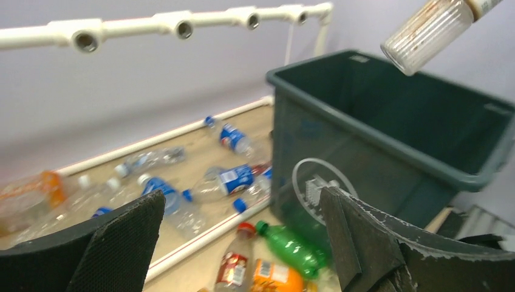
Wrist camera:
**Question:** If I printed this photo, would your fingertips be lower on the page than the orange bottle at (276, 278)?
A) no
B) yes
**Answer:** A)

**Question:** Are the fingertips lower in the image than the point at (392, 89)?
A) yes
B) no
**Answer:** A)

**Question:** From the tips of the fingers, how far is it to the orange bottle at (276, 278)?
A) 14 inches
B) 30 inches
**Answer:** A)

